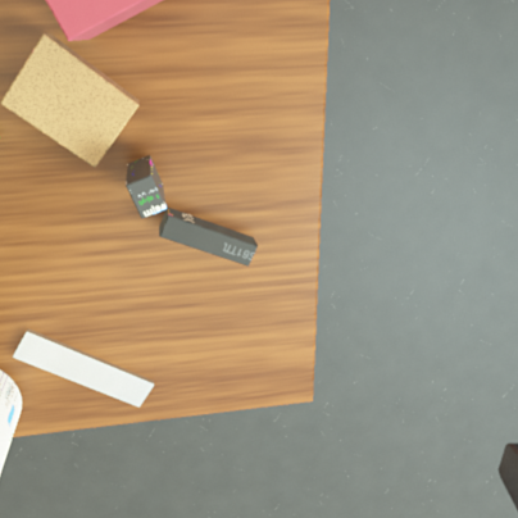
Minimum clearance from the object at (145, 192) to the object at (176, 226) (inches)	0.6
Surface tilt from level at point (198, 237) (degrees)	0
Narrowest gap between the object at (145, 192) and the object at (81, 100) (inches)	0.7
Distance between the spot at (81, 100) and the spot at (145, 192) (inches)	2.6
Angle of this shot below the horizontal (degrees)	63
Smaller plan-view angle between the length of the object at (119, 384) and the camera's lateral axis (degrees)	34
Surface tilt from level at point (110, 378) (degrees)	0
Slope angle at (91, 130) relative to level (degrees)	0
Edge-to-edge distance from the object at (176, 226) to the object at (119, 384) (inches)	4.5
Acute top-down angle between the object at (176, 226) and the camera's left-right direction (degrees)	25
